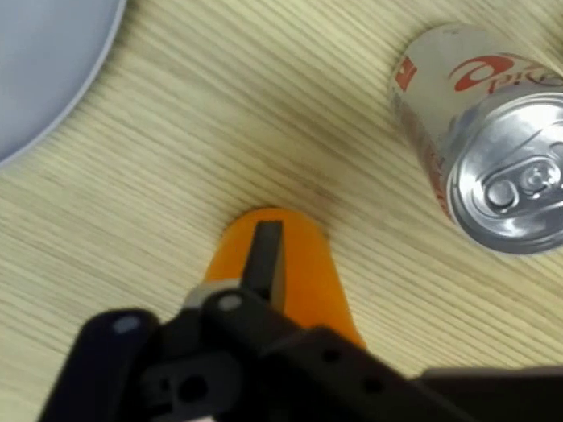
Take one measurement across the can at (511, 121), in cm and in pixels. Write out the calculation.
Actual span ≈ 5.4 cm
Edges: (452, 220), (544, 67)
Apparent span = √((544 - 452)² + (220 - 67)²) = 179 px
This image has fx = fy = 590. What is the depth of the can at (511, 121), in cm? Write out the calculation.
Depth = focal length × actual span / apparent span = 590 × 5.4 / 179 = 17.8 cm
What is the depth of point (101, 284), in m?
0.31
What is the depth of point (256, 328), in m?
0.11
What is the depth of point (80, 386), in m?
0.09
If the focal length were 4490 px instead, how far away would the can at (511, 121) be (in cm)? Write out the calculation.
Depth = focal length × actual span / apparent span = 4490 × 5.4 / 179 = 135.5 cm
